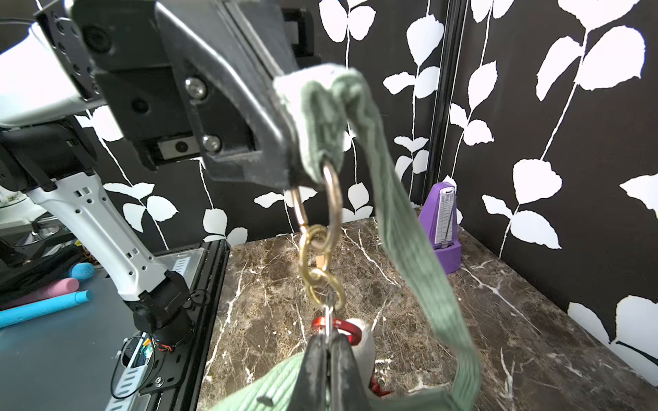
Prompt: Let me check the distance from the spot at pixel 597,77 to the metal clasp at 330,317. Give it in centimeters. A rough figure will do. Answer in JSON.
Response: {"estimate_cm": 54}

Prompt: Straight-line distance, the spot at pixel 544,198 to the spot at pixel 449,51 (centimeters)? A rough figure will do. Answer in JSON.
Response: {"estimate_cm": 41}

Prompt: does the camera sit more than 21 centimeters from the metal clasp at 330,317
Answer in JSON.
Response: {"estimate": false}

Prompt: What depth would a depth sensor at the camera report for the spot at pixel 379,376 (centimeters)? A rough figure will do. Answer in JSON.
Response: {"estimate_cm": 39}

